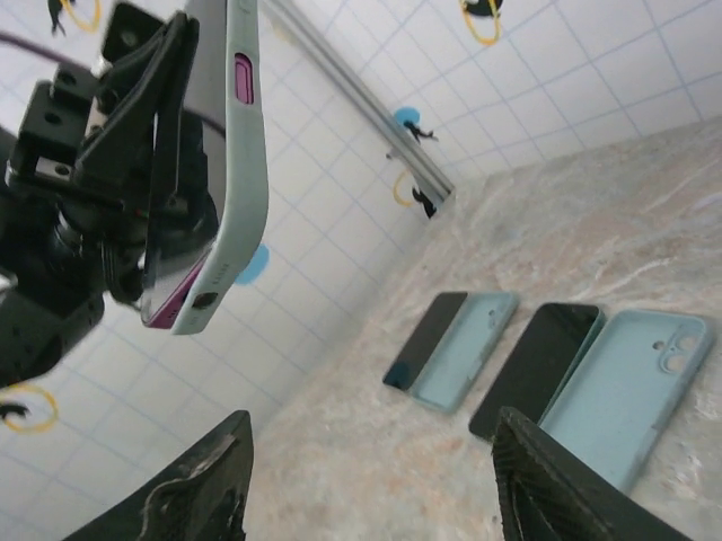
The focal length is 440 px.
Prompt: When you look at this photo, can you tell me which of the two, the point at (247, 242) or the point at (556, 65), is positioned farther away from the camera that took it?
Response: The point at (556, 65)

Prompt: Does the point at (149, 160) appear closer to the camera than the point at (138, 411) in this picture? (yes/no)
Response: Yes

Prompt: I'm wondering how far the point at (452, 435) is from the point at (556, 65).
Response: 45.7 centimetres

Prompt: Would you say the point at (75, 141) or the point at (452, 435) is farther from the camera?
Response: The point at (452, 435)

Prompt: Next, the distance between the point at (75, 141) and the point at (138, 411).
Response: 62.3 centimetres

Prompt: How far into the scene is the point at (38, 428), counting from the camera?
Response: 66.0 centimetres

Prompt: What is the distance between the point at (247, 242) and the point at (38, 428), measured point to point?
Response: 75.9 centimetres

